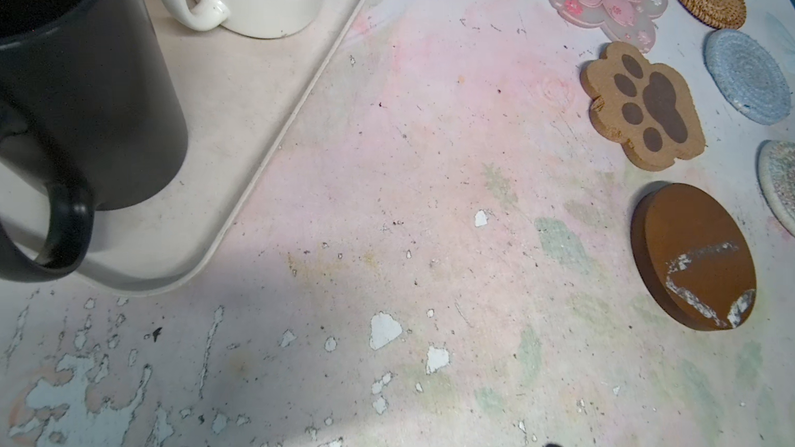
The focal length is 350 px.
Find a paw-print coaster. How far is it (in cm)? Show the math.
Pixel: (642, 112)
Edges: (592, 62), (697, 155)
Span in pixels = √((697 - 592)² + (155 - 62)²) = 140 px
Actual span ≈ 12.1 cm
Depth = focal length · actual span / span in pixels = 350 · 12.1 / 140 = 30.2 cm
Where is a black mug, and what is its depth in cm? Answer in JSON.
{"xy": [19, 43], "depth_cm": 9.1}
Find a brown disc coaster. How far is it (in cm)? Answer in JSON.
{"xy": [687, 240], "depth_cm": 26.9}
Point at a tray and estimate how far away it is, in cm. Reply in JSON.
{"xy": [244, 82], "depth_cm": 21.3}
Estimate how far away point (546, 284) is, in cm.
23.7
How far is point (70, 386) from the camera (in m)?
0.157
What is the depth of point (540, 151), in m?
0.266
